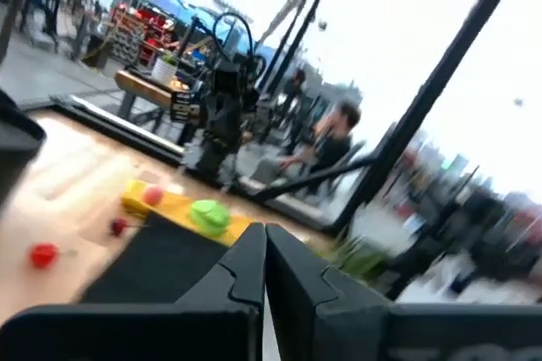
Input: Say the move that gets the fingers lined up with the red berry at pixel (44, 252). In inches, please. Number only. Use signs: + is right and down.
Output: [-7.8, 4.4]
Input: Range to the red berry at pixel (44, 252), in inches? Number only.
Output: 12.1
